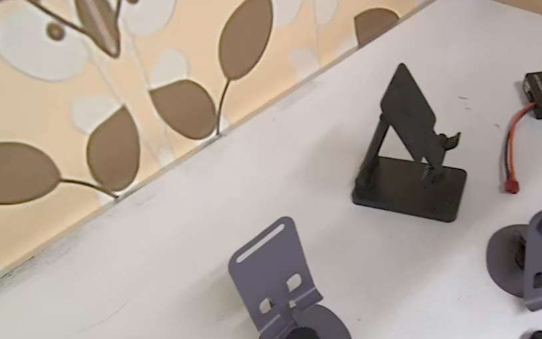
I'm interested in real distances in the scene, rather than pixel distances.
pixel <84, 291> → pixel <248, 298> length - 249 millimetres.
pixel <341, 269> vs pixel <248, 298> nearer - Pixel <248, 298>.
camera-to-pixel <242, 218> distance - 512 millimetres.
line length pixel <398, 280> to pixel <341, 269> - 58 millimetres.
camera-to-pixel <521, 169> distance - 468 millimetres.
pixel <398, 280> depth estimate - 404 millimetres.
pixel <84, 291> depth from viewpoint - 487 millimetres.
